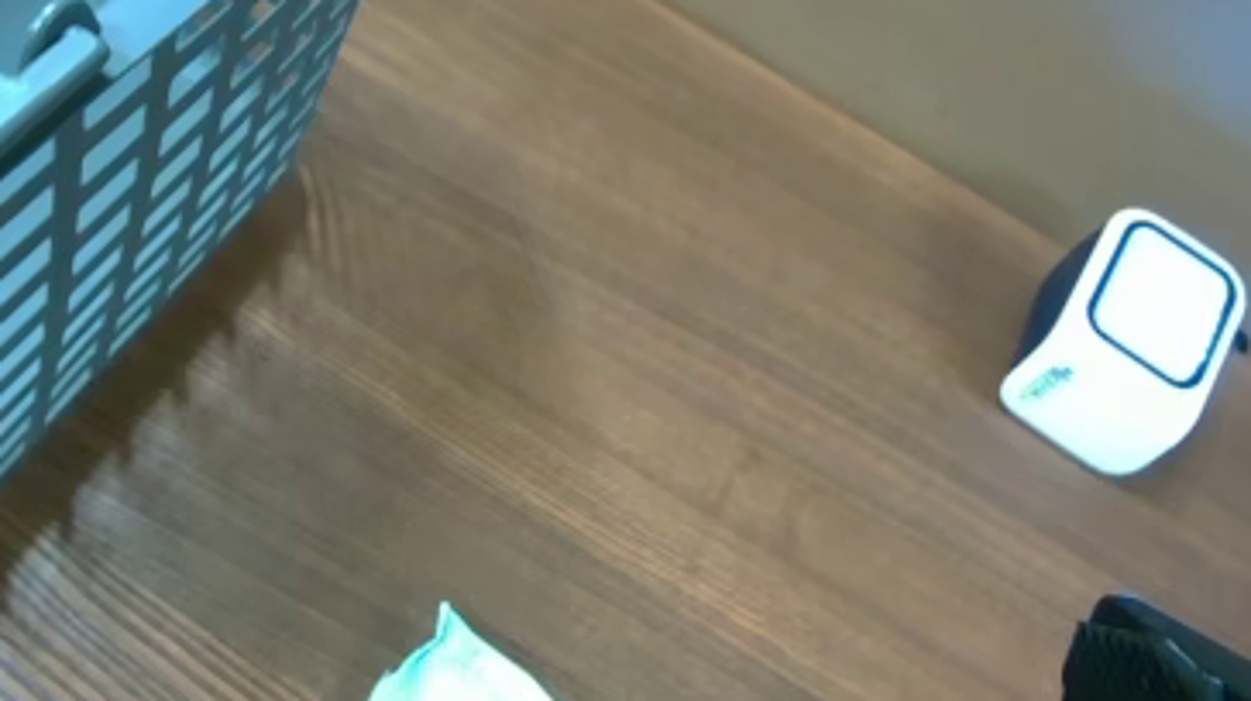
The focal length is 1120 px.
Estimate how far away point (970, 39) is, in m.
0.679
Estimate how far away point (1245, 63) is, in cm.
61.6
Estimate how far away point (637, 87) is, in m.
0.697
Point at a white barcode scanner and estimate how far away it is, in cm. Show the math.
Location: (1128, 338)
Opposite edges: (1056, 445), (1196, 240)
Size in the image = √((1196 − 1056)² + (445 − 240)²) = 248 px
True size ≈ 14.1 cm
Depth = focal length × true size ÷ size in the image = 1120 × 14.1 ÷ 248 = 63.7 cm
